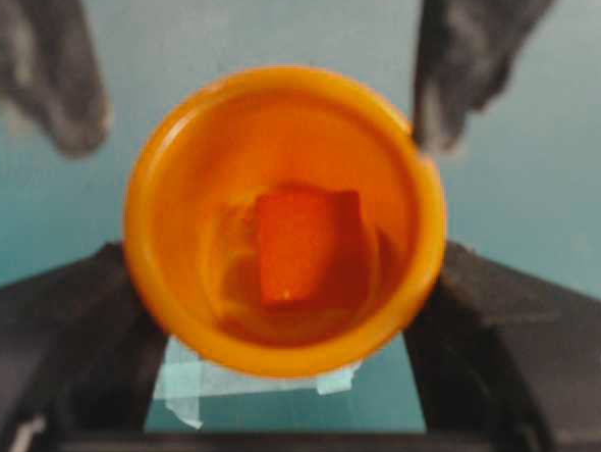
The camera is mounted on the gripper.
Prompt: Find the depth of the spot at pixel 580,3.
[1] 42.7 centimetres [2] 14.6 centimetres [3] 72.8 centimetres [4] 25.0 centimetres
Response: 4

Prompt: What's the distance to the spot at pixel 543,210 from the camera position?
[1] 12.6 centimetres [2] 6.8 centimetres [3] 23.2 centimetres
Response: 3

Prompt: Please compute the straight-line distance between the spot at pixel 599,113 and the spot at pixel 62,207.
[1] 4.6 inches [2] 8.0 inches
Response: 2

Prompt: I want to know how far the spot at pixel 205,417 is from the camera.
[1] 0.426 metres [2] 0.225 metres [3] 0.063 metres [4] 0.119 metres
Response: 2

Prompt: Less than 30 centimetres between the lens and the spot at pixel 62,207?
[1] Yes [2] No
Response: 1

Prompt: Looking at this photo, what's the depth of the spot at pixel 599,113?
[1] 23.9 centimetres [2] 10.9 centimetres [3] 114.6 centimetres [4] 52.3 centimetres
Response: 1

